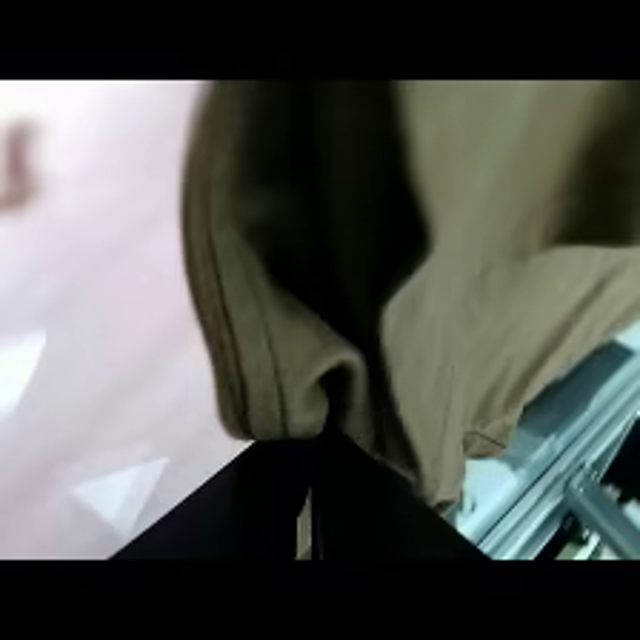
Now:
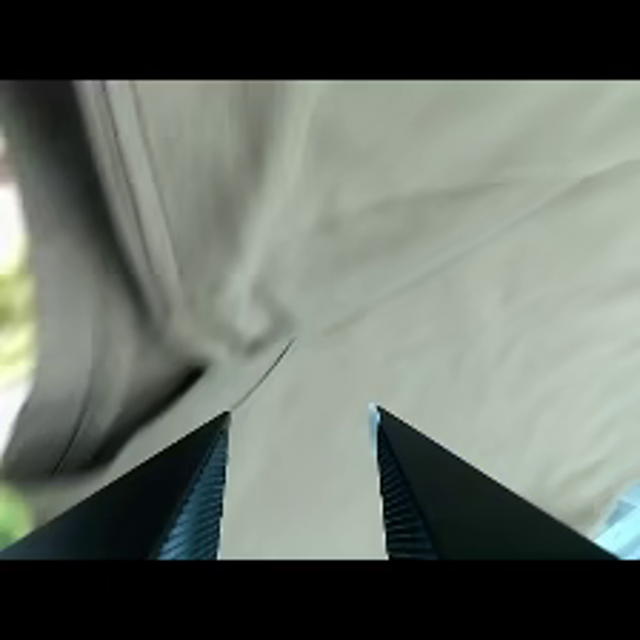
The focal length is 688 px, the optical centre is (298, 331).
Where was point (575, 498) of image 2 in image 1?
[508, 451]
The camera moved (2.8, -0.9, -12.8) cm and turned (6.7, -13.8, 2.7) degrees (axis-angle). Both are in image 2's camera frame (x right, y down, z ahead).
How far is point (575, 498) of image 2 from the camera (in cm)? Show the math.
In image 1: (508, 451)
Lens distortion: small
With the camera's turn undone = (508, 451) rotated by (-6.7, 13.8, -2.7) degrees = (726, 540)
Disparity in x = 726 - 575 = 151 px
Pixels from centre = 726 - 298 = 428 px
Depth = (focal length * move right - pixels from centre * move ahead) / disparity = (688 * 2.8 - 428 * (-12.8)) / 151 = (1926.4 - (-5478.4)) / 151 = 7404.8 / 151 = 49.0 cm
